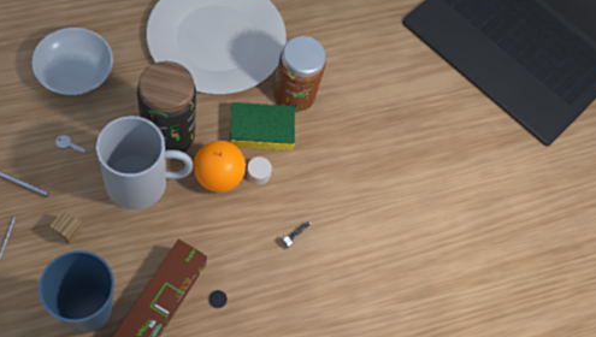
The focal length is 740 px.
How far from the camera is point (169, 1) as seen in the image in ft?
3.802

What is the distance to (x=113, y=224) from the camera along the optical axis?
1004 millimetres

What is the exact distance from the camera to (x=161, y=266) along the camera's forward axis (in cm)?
94.6

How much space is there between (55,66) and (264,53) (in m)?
0.315

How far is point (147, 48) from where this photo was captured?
1.131m

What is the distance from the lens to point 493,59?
3.929 ft

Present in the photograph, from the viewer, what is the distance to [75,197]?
1012mm

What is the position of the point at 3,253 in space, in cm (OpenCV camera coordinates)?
(-39.3, 11.3, 96.2)

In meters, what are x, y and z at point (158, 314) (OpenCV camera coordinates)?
(-0.176, 0.184, 0.919)

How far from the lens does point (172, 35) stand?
114.0 cm

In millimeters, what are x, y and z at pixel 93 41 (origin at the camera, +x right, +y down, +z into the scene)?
(-309, -192, 1105)

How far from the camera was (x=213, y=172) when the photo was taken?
3.259 ft

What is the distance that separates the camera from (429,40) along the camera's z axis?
1197mm
